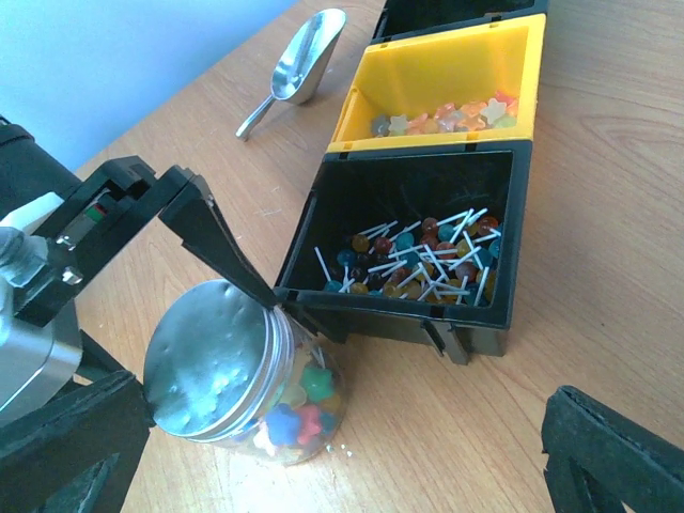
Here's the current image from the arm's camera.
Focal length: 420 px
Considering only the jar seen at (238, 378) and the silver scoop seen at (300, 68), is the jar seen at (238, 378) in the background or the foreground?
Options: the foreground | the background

the foreground

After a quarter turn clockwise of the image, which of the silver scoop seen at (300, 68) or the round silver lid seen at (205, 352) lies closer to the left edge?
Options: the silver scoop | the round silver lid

the round silver lid

